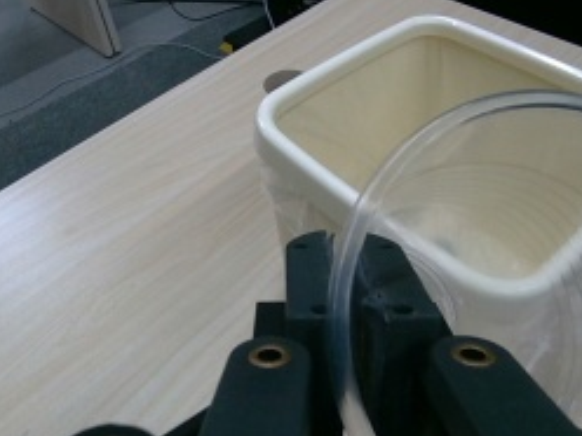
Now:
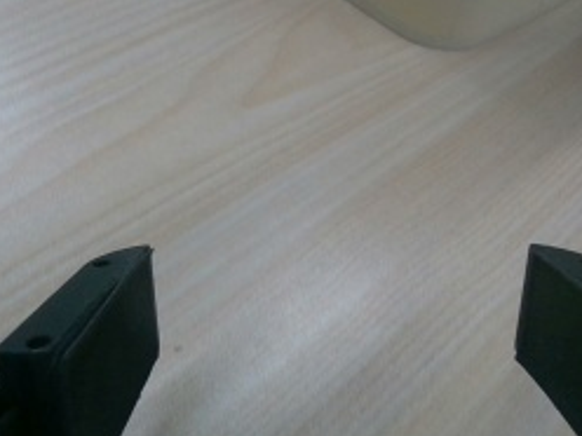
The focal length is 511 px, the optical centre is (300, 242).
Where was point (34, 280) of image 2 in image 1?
out of view
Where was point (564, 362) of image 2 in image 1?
on the gripper
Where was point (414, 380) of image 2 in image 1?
out of view
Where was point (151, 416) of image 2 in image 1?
out of view
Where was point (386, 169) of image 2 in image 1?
out of view
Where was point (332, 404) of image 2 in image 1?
out of view
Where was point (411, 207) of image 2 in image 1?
out of view
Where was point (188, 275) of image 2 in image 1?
out of view
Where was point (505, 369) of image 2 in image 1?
out of view
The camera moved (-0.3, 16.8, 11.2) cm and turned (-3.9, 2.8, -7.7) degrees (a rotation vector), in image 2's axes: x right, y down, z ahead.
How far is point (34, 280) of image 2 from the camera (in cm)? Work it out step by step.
Match in image 1: out of view, so can't triangulate
Depth ≈ 13.3 cm
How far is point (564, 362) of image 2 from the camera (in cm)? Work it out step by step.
Match in image 1: it moves with the camera, so can't triangulate
Depth ≈ 8.3 cm
